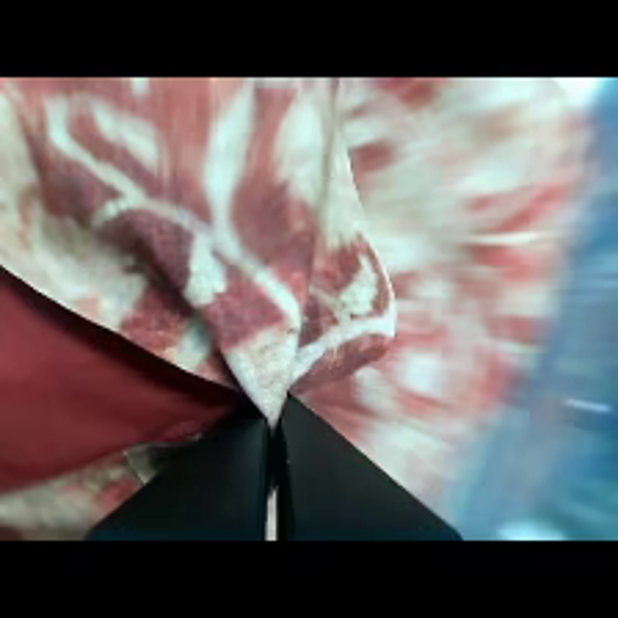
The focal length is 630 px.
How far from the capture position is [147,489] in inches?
4.29

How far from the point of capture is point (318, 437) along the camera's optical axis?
5.16 inches

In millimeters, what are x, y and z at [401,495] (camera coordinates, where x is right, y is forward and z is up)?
(23, 107, -26)

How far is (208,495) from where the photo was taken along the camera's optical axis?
10.7 centimetres

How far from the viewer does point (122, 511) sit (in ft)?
0.335

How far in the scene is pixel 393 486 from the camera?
0.110 metres

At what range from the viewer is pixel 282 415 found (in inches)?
5.70

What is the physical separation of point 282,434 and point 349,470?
0.95 inches

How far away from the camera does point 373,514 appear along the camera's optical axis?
3.98 inches

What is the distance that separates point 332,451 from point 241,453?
0.058 feet

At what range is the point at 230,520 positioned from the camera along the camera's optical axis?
0.332ft

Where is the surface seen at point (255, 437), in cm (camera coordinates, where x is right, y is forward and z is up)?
(-0.3, 13.2, -2.0)

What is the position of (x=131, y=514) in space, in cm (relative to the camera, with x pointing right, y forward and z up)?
(-2.2, 10.1, -2.8)

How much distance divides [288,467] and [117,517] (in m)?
0.034

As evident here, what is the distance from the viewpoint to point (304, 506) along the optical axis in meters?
0.104
